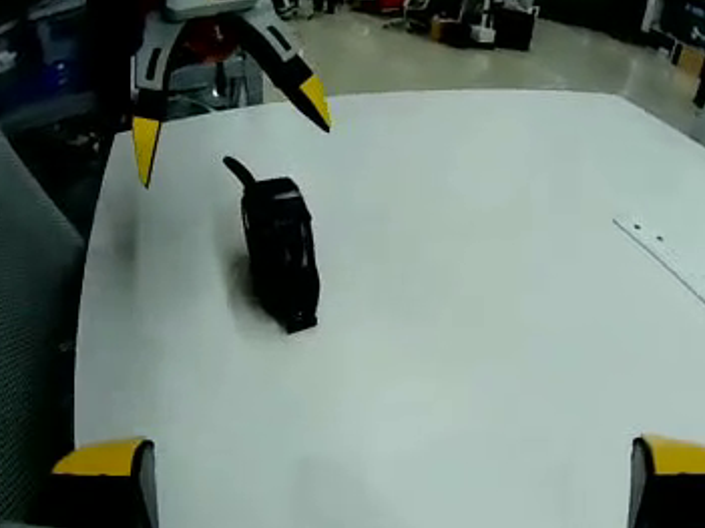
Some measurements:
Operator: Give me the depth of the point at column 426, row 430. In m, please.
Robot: Roughly 0.25 meters
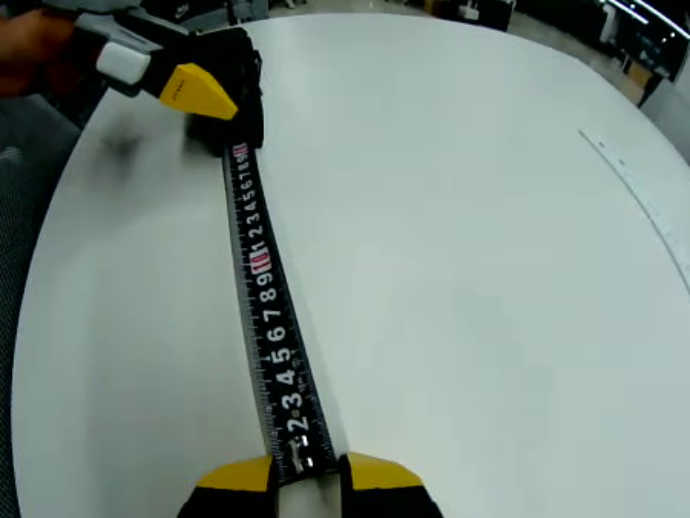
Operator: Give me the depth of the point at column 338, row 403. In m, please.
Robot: Roughly 0.13 meters
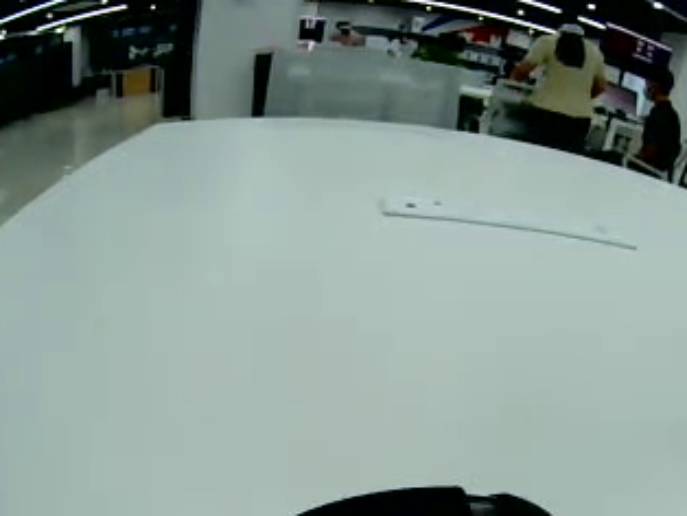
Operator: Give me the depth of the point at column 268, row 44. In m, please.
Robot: Roughly 5.34 meters
